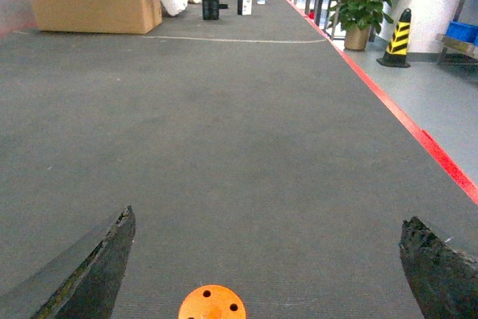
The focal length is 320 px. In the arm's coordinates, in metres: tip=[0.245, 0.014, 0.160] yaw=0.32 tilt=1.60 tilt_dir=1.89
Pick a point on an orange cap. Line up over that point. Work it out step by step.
Orange cap: pixel (212, 312)
Where the gripper would land: below the image
Error right in the image ≈ -0.016 m
Error up in the image ≈ 0.062 m
Image right, in the arm's axes = (cos(yaw), sin(yaw)) = (cos(0.32), sin(0.32)) = (0.949, 0.315)
Image up, in the arm's axes = (-sin(yaw), cos(yaw)) = (-0.315, 0.949)
Move = error right × image right + error up × image up = -0.016 × (0.949, 0.315) + 0.062 × (-0.315, 0.949) = (-0.035, 0.054) m
Target = tip + move = (0.245, 0.014) + (-0.035, 0.054) = (0.210, 0.068) m
Distance to move = √((-0.035)² + 0.054²) = 0.064 m
Already lined up (within 0.02 m)? 0.064 ≥ 0.02, so no
